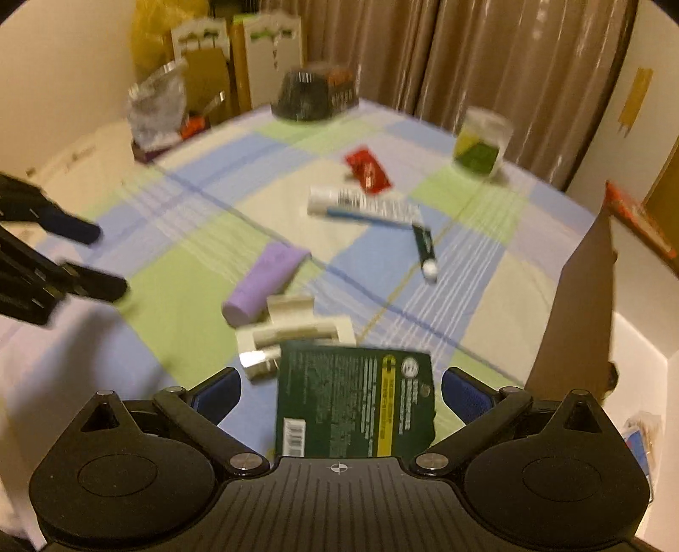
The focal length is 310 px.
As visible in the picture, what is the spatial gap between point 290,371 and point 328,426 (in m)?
0.043

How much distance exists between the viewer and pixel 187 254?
0.956ft

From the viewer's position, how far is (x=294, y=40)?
96.3 cm

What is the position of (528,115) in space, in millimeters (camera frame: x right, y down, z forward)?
(816, -767, 1022)

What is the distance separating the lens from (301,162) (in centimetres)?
41.6

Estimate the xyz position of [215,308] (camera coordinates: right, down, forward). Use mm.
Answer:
(-105, 12, 256)

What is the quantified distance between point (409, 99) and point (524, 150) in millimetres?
582

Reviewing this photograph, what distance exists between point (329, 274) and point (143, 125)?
1076mm

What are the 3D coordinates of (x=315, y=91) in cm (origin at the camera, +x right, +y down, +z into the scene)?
(-4.1, -35.3, 47.2)

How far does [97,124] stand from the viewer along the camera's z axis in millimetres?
1080

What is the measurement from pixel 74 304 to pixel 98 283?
0.540 feet

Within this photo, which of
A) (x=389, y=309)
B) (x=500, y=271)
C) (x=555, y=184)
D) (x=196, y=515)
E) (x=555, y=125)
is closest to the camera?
(x=196, y=515)

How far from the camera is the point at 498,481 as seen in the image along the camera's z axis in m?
0.045

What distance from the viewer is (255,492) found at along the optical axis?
1.78 inches

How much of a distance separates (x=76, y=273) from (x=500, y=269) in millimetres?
379

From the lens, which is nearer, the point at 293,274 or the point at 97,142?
the point at 293,274

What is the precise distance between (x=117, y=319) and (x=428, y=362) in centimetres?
26.3

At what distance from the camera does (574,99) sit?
832 millimetres

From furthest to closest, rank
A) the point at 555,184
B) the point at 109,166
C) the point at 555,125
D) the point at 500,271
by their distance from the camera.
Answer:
the point at 555,184
the point at 555,125
the point at 109,166
the point at 500,271

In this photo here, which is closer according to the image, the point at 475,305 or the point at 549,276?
the point at 475,305

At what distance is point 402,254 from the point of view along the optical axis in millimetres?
321

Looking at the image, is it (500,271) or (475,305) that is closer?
(475,305)

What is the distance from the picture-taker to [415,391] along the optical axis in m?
0.203
